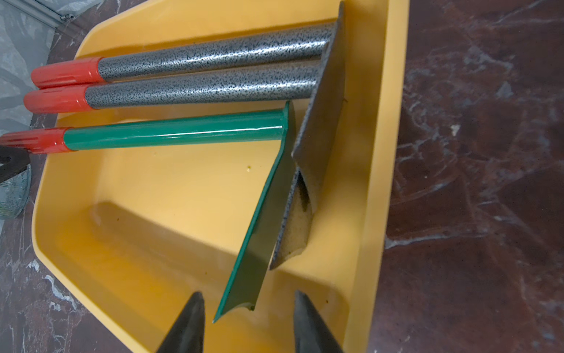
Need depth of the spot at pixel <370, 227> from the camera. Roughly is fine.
11 cm
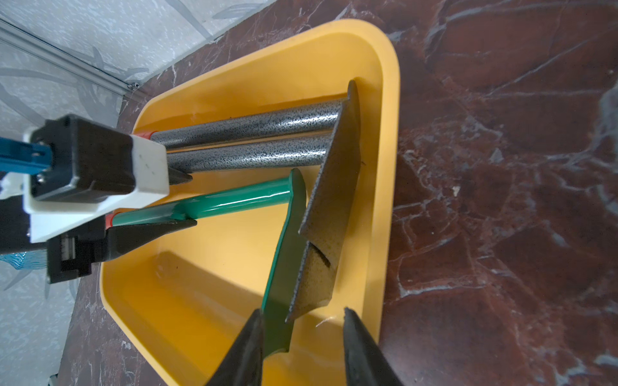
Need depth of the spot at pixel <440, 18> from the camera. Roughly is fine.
17 cm
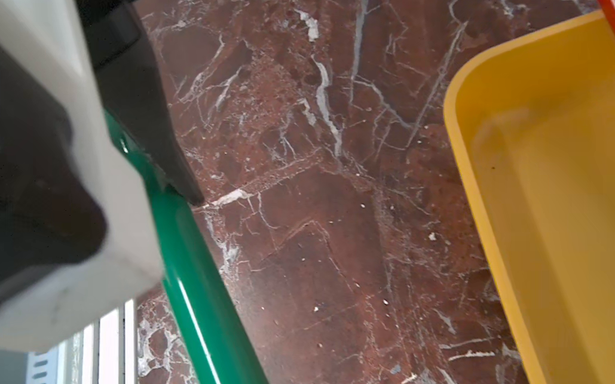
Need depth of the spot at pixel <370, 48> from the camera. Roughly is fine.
45 cm
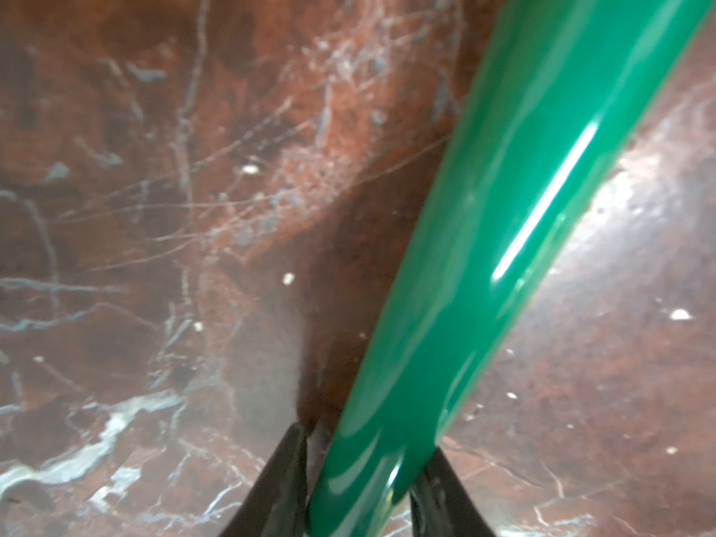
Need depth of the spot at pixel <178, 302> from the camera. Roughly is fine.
8 cm
